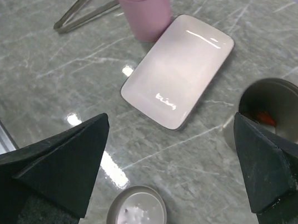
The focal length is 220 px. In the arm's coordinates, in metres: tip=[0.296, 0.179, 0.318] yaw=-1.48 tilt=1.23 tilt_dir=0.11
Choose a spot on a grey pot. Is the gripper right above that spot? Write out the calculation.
Grey pot: at (276, 106)
Spot straight below the gripper: (187, 155)
Error right in the image: about 0.164 m
Error up in the image: about 0.077 m
Image right, in the arm's axes = (cos(yaw), sin(yaw)) = (cos(-1.48), sin(-1.48)) = (0.091, -0.996)
Image up, in the arm's axes = (-sin(yaw), cos(yaw)) = (0.996, 0.091)
Move = error right * image right + error up * image up = 0.164 * (0.091, -0.996) + 0.077 * (0.996, 0.091) = (0.092, -0.156) m
Target = tip + move = (0.296, 0.179) + (0.092, -0.156) = (0.388, 0.023) m
Distance to move = sqrt(0.092^2 + (-0.156)^2) = 0.181 m
Lined up (within 0.02 m)? 0.181 >= 0.02, so no
